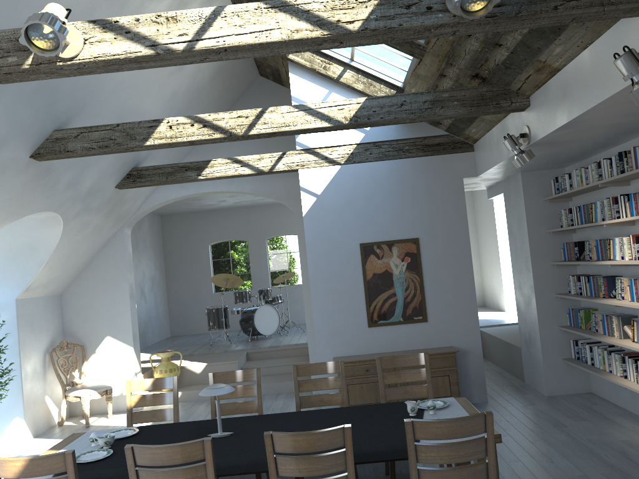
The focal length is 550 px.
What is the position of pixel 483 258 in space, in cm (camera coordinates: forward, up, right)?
(1291, -44, 382)

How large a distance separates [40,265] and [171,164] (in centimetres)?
208

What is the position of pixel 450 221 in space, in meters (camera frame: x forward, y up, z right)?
(6.88, 0.23, 1.63)

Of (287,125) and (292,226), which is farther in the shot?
(292,226)

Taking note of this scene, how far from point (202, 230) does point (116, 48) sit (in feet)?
34.7

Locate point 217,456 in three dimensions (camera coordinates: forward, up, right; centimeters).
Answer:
(344, -135, -63)

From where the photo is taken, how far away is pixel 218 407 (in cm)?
386

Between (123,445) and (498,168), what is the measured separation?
15.7 ft

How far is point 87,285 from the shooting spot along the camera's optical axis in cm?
824

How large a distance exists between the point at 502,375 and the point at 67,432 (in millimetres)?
6077

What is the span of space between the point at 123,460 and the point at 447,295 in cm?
441

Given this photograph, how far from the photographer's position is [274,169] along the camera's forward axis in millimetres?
6983

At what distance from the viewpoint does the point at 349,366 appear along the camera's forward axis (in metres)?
6.51

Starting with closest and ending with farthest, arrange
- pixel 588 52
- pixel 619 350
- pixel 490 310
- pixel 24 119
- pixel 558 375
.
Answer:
pixel 588 52, pixel 24 119, pixel 619 350, pixel 558 375, pixel 490 310

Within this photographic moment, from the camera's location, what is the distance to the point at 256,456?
337cm

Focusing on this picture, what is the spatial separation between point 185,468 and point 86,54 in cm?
230

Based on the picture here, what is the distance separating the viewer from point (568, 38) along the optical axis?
3817 mm

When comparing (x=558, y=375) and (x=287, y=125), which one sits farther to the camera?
(x=558, y=375)

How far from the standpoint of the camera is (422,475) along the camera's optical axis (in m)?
2.94

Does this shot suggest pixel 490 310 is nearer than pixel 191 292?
Yes

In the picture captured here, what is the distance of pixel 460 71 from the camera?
5083 mm

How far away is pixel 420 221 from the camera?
22.6 feet

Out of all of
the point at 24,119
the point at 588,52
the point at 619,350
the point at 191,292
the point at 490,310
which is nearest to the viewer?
the point at 588,52
